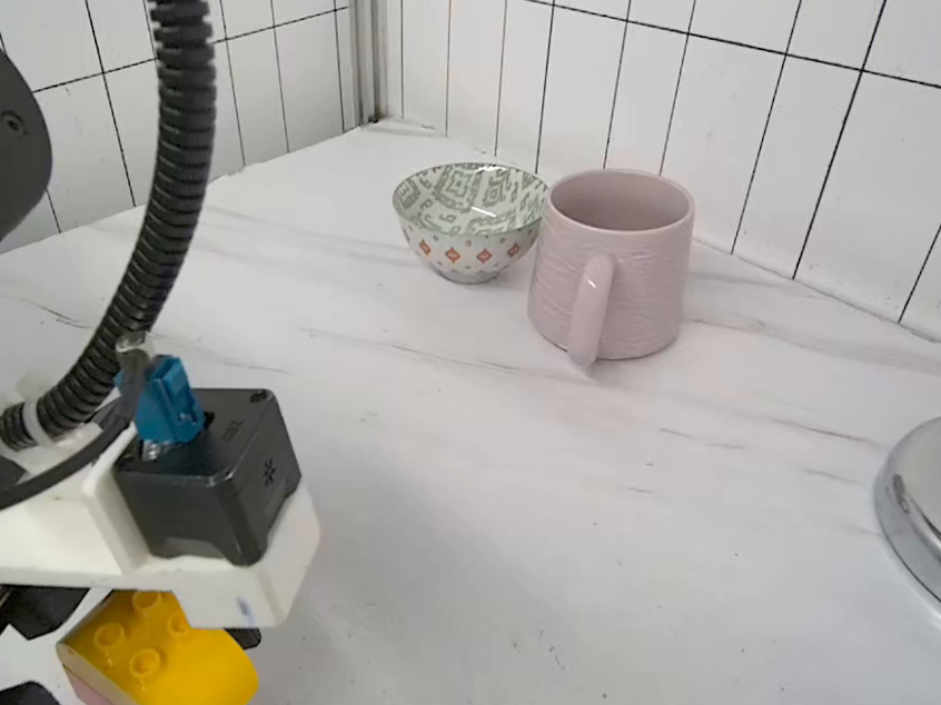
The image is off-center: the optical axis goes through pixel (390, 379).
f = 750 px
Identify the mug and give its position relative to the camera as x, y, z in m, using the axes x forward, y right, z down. (0.441, 0.143, -0.070)
